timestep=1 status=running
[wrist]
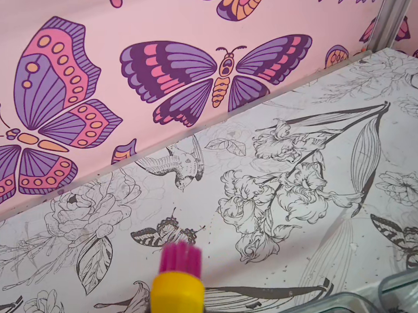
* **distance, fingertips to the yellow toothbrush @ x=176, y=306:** 3.0 cm
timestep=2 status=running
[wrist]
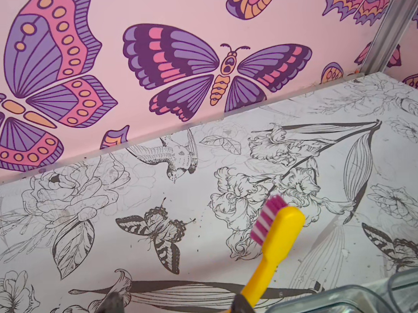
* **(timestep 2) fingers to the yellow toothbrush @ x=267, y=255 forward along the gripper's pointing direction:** 1.6 cm
